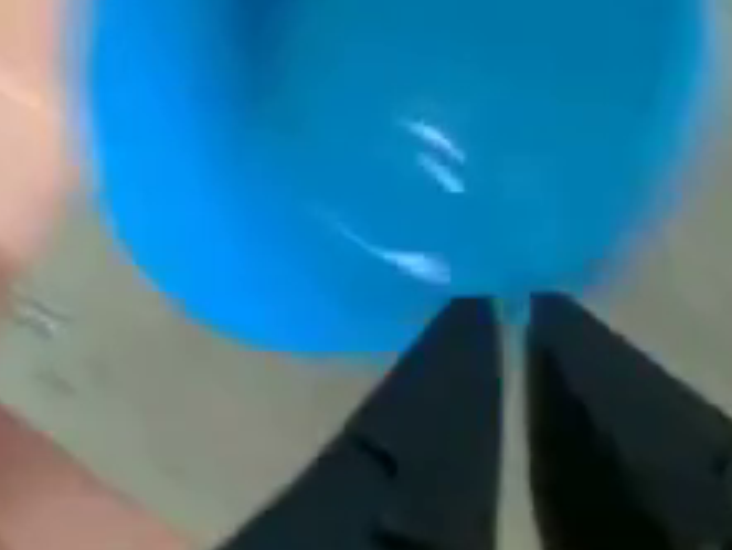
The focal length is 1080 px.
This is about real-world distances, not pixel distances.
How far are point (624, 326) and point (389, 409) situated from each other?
0.164m

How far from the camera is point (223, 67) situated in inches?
7.95

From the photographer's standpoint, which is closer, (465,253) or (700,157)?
(465,253)

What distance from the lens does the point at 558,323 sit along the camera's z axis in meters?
0.097

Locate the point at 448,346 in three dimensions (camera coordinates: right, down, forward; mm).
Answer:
(7, 6, 92)

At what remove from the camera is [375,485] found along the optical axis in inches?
2.67

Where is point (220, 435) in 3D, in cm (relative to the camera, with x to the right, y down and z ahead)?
(-3.3, 3.6, 24.9)

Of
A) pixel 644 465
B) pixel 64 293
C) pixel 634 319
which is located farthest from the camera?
pixel 64 293

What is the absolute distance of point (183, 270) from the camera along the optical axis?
191 mm

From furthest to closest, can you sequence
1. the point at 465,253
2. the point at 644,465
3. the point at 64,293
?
the point at 64,293
the point at 465,253
the point at 644,465

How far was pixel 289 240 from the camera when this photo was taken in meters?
0.197

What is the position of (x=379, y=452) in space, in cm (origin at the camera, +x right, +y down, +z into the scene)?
(0.1, 1.2, 7.3)

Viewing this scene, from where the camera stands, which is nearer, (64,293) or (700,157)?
(700,157)

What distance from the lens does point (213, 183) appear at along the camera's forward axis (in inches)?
7.81

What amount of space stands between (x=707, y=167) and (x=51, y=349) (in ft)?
0.513

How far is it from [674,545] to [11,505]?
1.237 ft

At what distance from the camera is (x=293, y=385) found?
24.6cm

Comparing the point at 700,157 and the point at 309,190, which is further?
the point at 700,157

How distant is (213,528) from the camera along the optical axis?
0.248 meters

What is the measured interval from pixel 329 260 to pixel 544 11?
0.061 m

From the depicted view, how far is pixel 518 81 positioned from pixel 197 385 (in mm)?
106

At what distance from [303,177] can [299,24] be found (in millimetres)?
30

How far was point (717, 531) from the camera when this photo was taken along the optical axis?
6.2 centimetres
